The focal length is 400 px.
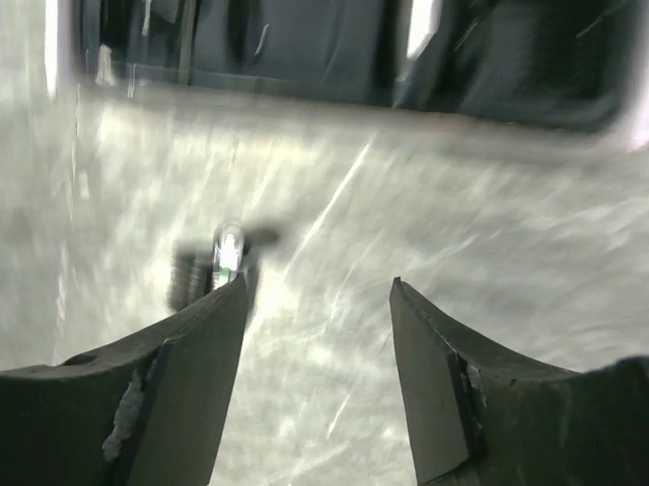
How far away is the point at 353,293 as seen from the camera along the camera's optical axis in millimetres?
248

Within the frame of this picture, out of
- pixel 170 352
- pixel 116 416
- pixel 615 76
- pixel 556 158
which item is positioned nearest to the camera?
pixel 116 416

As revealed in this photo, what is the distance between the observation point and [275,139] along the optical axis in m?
0.241

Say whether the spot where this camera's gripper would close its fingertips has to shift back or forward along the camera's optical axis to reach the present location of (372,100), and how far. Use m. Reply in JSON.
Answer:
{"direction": "forward", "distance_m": 0.034}

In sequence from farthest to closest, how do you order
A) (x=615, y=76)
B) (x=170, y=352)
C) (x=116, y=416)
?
(x=615, y=76) → (x=170, y=352) → (x=116, y=416)

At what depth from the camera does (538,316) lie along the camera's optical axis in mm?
241

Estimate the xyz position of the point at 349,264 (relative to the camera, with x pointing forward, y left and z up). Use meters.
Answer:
(0.246, -0.011, -0.015)

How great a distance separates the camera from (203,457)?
102mm

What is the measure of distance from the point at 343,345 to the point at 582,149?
0.604ft

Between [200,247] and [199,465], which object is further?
[200,247]

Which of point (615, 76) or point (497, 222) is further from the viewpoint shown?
point (497, 222)

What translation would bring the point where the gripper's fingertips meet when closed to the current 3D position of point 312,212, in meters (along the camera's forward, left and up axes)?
(0.095, 0.006, 0.036)

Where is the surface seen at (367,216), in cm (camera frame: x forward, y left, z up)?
(24.2, -2.1, 1.5)

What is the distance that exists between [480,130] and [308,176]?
0.104 m

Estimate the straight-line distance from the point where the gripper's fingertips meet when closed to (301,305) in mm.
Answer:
106

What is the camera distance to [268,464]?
0.267 metres

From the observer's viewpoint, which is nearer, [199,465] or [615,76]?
[199,465]

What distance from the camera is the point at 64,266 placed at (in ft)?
0.857

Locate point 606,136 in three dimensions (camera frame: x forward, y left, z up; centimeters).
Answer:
(17.4, -12.1, 4.6)

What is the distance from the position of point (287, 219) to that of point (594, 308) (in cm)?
19.4

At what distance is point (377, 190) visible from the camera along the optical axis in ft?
0.787

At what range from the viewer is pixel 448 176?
23.6cm

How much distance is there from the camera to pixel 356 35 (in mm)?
181

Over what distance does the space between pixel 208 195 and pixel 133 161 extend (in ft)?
0.173

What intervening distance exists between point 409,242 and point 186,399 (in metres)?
0.175

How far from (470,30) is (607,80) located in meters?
0.064

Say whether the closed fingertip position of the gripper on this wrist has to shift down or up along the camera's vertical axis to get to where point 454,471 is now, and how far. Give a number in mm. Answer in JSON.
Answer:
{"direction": "down", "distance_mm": 26}
